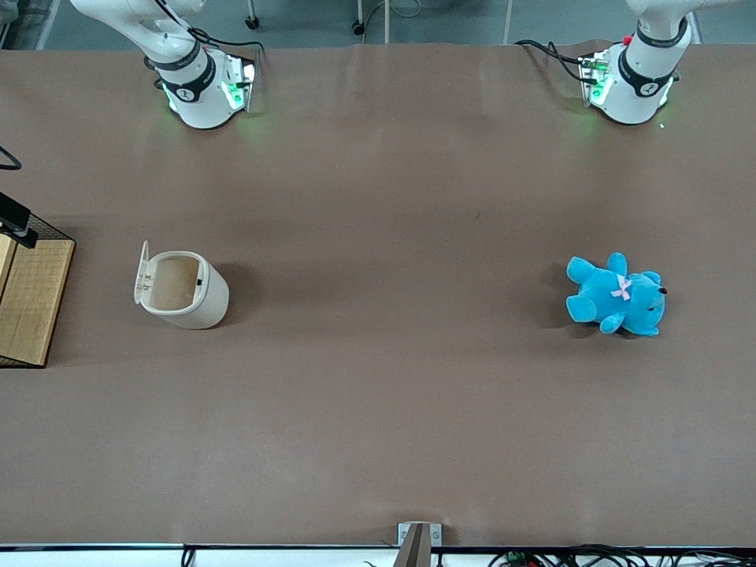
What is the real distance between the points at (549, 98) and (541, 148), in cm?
15.3
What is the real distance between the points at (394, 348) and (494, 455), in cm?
29.1
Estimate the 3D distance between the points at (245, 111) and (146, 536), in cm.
96.8
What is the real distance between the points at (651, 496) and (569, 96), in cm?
93.8
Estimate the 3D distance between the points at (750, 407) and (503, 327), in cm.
50.7
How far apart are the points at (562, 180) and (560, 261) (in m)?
0.208
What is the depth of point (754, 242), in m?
1.161
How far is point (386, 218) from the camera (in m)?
1.197
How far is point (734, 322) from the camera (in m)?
1.096
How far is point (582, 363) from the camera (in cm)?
106.6
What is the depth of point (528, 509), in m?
0.975
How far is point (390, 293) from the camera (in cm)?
113.0
